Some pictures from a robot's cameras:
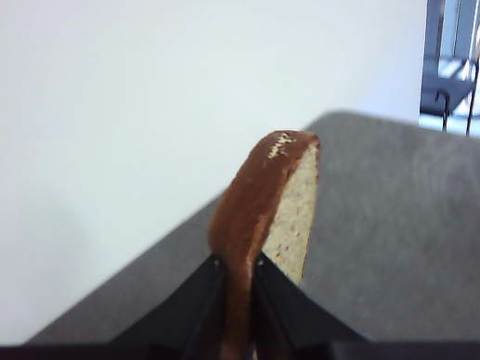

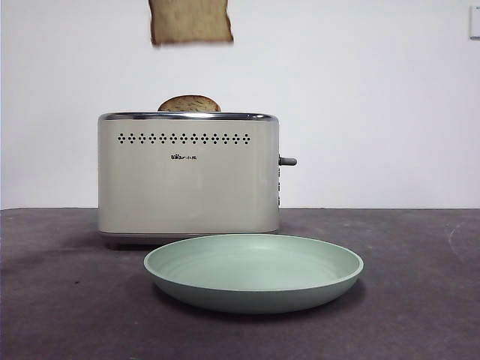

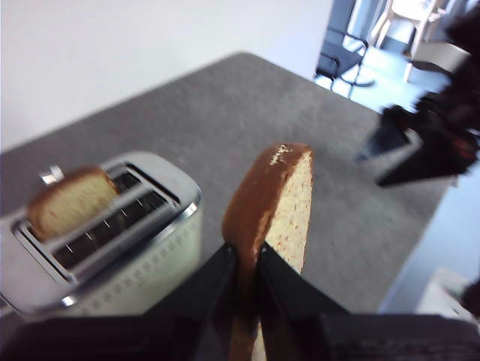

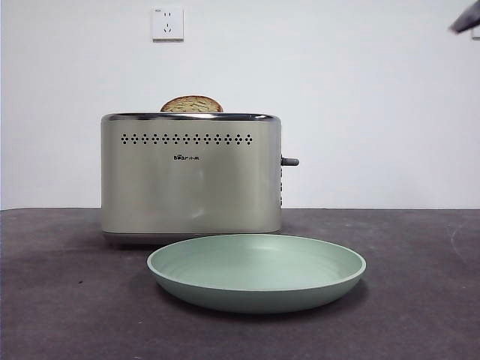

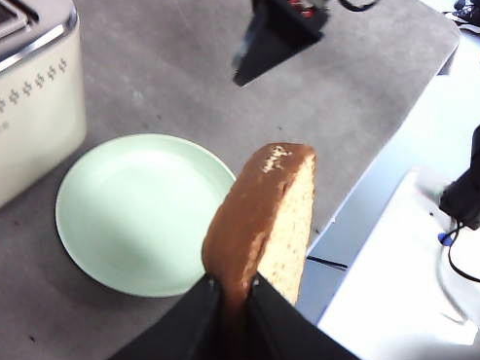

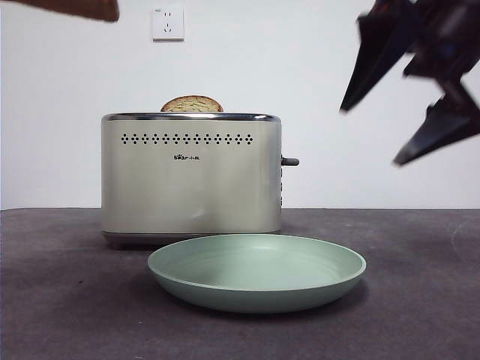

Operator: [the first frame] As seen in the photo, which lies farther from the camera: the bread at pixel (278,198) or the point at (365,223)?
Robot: The point at (365,223).
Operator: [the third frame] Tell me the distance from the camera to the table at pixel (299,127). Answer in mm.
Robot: 923mm.
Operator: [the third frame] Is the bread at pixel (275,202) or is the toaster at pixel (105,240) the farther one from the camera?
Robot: The toaster.
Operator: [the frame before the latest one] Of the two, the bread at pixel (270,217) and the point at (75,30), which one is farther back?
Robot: The point at (75,30).
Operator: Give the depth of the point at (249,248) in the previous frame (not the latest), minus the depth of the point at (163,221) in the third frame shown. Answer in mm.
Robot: -318mm.
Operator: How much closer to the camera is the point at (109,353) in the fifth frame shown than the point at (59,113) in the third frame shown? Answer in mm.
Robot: 403mm.
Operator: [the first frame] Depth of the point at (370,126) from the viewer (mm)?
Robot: 1054mm.
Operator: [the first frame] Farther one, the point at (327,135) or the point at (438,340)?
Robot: The point at (327,135).
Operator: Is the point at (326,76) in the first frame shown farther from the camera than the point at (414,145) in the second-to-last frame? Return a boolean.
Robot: False
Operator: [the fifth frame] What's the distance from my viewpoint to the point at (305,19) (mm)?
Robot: 381mm.
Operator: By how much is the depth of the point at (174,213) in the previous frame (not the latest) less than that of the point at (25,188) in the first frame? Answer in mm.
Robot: 91mm.
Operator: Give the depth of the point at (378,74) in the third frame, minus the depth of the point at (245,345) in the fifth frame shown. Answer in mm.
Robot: 2909mm.
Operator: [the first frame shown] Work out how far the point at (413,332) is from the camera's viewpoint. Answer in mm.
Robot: 569mm.
